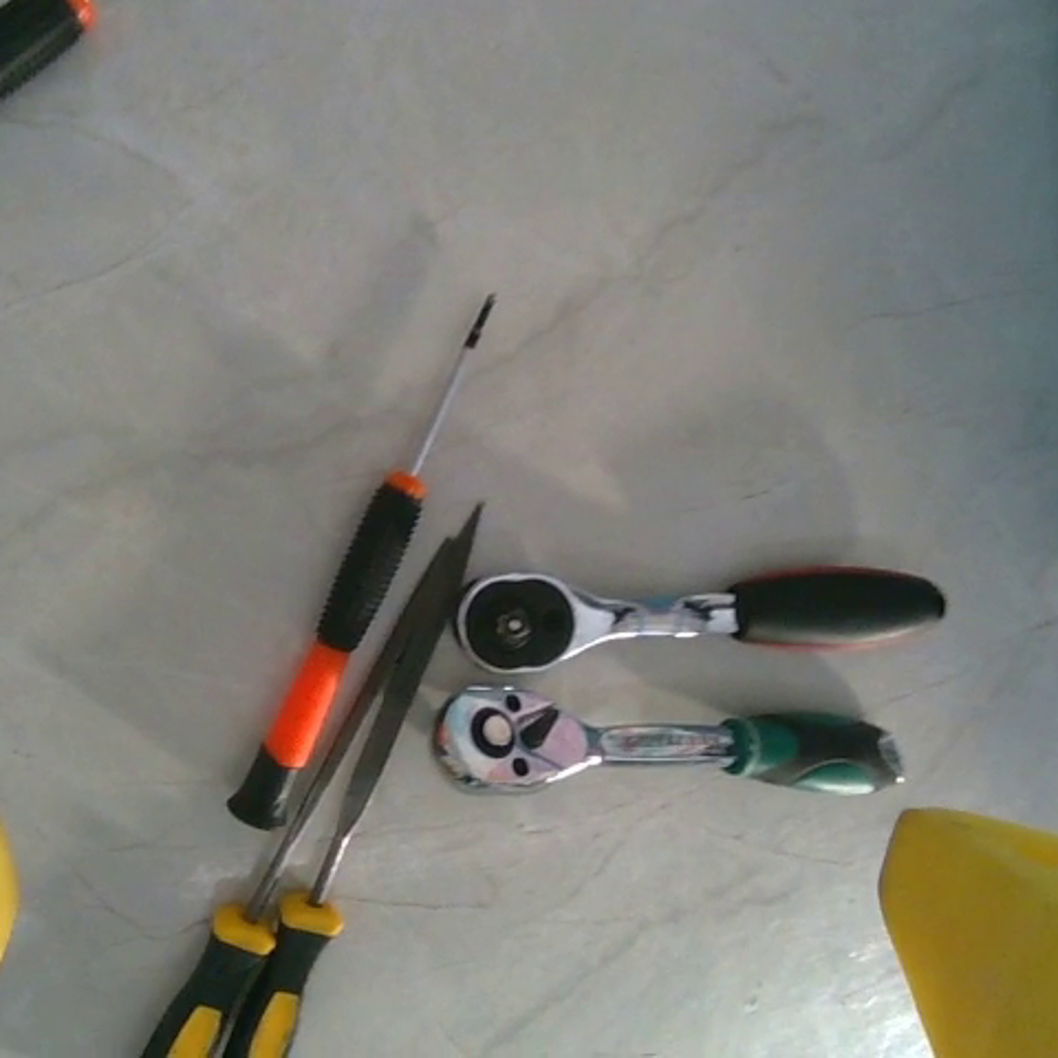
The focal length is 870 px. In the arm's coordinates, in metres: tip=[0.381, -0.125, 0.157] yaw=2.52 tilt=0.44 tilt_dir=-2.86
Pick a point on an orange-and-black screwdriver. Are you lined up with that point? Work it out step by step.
Orange-and-black screwdriver: pixel (344, 649)
Going straight down, the gripper lands at: (296, 614)
Error right in the image ≈ 0.012 m
Error up in the image ≈ -0.008 m
Image right, in the arm's axes = (cos(yaw), sin(yaw)) = (cos(2.52), sin(2.52)) = (-0.813, 0.582)
Image up, in the arm's axes = (-sin(yaw), cos(yaw)) = (-0.582, -0.813)
Move = error right × image right + error up × image up = 0.012 × (-0.813, 0.582) + (-0.008) × (-0.582, -0.813) = (-0.005, 0.013) m
Goal = tip + move = (0.381, -0.125) + (-0.005, 0.013) = (0.376, -0.112) m
Distance to move = √((-0.005)² + 0.013²) = 0.014 m
Lined up (within 0.02 m)? 0.014 < 0.02, so yes
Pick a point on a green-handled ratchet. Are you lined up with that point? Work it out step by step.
Green-handled ratchet: pixel (664, 748)
Going straight down, the gripper lands at: (296, 614)
Error right in the image ≈ 0.100 m
Error up in the image ≈ -0.042 m
Image right, in the arm's axes = (cos(yaw), sin(yaw)) = (cos(2.52), sin(2.52)) = (-0.813, 0.582)
Image up, in the arm's axes = (-sin(yaw), cos(yaw)) = (-0.582, -0.813)
Move = error right × image right + error up × image up = 0.100 × (-0.813, 0.582) + (-0.042) × (-0.582, -0.813) = (-0.057, 0.092) m
Goal = tip + move = (0.381, -0.125) + (-0.057, 0.092) = (0.324, -0.033) m
Distance to move = √((-0.057)² + 0.092²) = 0.108 m
Lined up (within 0.02 m)? 0.108 ≥ 0.02, so no
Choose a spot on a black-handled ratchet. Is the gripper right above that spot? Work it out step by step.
Black-handled ratchet: pixel (697, 613)
Going straight down, the gripper lands at: (296, 614)
Error right in the image ≈ 0.112 m
Error up in the image ≈ -0.005 m
Image right, in the arm's axes = (cos(yaw), sin(yaw)) = (cos(2.52), sin(2.52)) = (-0.813, 0.582)
Image up, in the arm's axes = (-sin(yaw), cos(yaw)) = (-0.582, -0.813)
Move = error right × image right + error up × image up = 0.112 × (-0.813, 0.582) + (-0.005) × (-0.582, -0.813) = (-0.088, 0.069) m
Goal = tip + move = (0.381, -0.125) + (-0.088, 0.069) = (0.293, -0.056) m
Distance to move = √((-0.088)² + 0.069²) = 0.112 m
Lined up (within 0.02 m)? 0.112 ≥ 0.02, so no
